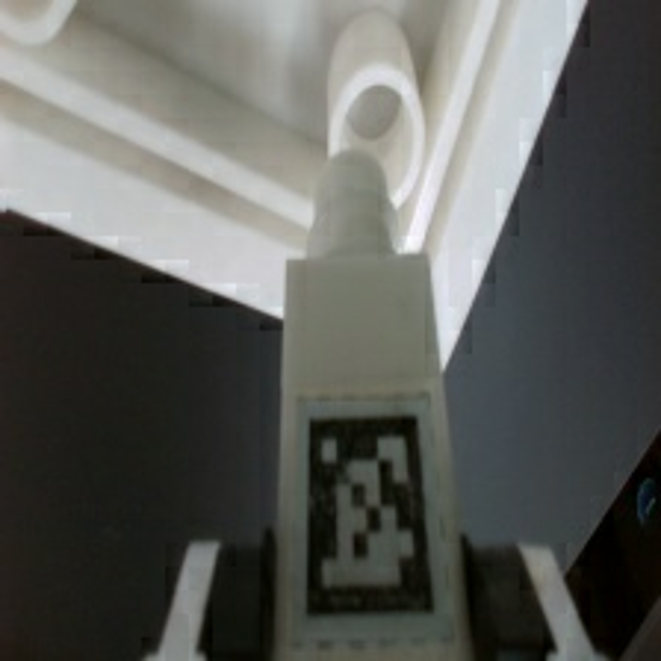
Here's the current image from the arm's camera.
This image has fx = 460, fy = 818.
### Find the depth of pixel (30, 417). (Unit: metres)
0.234

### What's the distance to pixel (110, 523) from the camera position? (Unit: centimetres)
26.7

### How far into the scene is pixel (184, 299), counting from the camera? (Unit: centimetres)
21.0

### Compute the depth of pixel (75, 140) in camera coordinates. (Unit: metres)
0.156

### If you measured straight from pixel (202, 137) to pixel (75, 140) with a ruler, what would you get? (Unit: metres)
0.042

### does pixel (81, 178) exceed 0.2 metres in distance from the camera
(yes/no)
no

